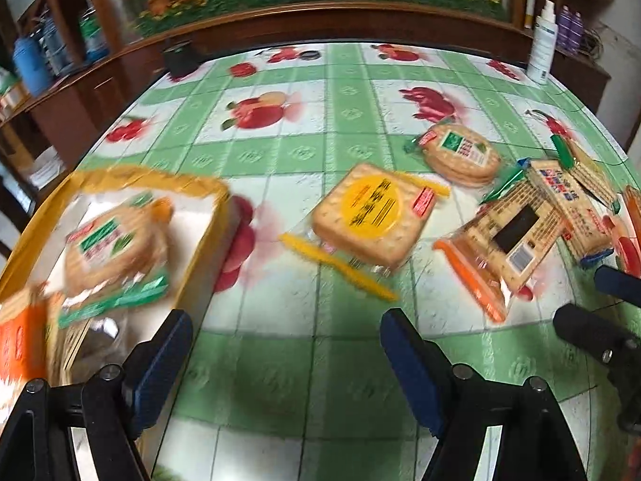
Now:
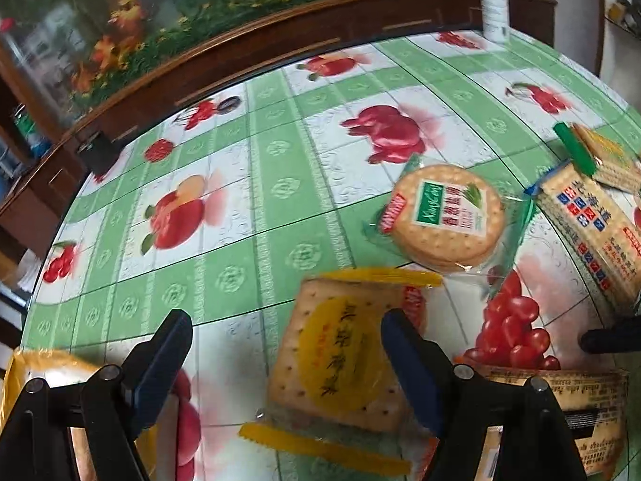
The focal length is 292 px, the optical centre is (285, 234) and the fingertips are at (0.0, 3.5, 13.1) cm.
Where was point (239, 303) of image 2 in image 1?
[307, 167]
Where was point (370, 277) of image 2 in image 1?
[402, 175]
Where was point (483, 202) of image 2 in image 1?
[487, 153]
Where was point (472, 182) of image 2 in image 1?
[483, 142]
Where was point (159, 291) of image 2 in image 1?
[236, 152]
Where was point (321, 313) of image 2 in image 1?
[366, 179]
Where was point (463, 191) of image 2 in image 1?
[474, 143]
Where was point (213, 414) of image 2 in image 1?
[269, 233]
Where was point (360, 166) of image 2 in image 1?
[408, 117]
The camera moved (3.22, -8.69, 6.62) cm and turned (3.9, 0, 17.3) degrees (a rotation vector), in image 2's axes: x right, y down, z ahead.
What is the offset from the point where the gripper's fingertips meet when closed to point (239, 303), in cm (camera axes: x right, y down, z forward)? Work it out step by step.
Same point in image 1: (307, 167)
Lens distortion: small
Without the rotation = (307, 167) rotated by (-3.9, 0, -17.3) degrees = (289, 184)
Disparity in y = 184 - 303 = -119 px
Pixels from centre = 184 - 234 = -50 px
Depth = (focal length * move down - pixels from centre * move ahead) / disparity = (292 * (-8.69) - (-50) * 6.62) / (-119) = (-2537.48 - (-331)) / (-119) = -2206.48 / (-119) = 18.5 cm
Right of the camera ~ -3.0 cm
Down from the camera ~ 4.6 cm
From the fingertips = (right, down, depth) - fingertips = (-3.0, 4.6, 18.5) - (0.0, 3.5, 13.1) = (-3.0, 1.1, 5.4) cm
Between the fingers? no
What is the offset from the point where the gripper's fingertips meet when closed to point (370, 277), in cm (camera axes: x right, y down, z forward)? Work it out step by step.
Same point in image 1: (402, 175)
Lens distortion: too large to triangulate
Depth by eye ~ 14.0 cm
Right of the camera ~ 4.2 cm
Down from the camera ~ 2.2 cm
From the fingertips = (right, down, depth) - fingertips = (4.2, 2.2, 14.0) - (0.0, 3.5, 13.1) = (4.2, -1.3, 0.9) cm
Between the fingers? maybe
